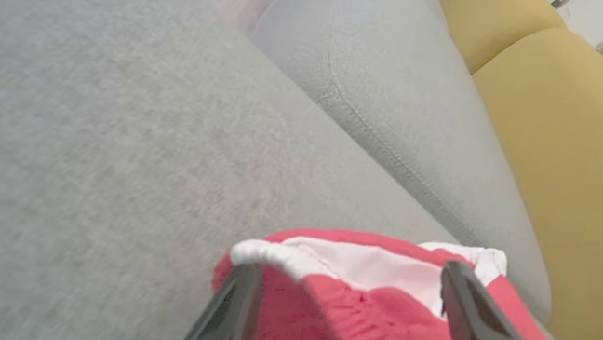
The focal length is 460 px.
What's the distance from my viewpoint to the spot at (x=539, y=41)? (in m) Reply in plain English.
From the viewpoint of this photo, the spot at (x=539, y=41) is 1.398 metres away.

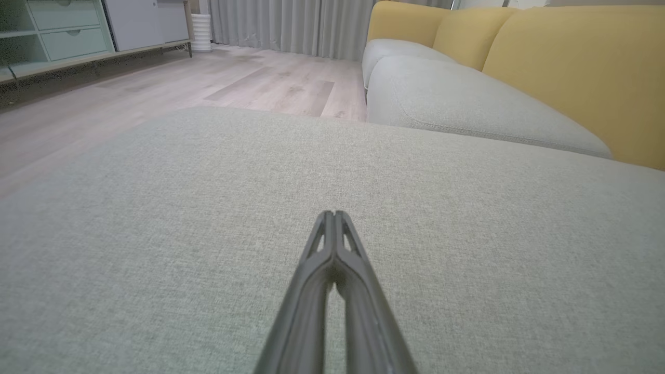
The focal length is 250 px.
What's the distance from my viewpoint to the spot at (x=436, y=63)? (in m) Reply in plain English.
From the viewpoint of this photo, the spot at (x=436, y=63) is 1.131 metres away.

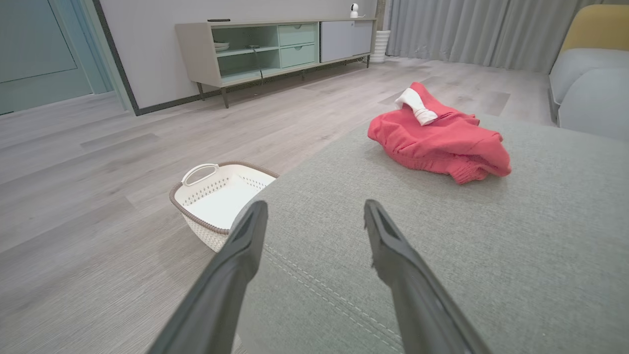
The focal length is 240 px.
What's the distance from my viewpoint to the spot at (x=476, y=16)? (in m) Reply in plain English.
From the viewpoint of this photo, the spot at (x=476, y=16) is 2.928 metres away.

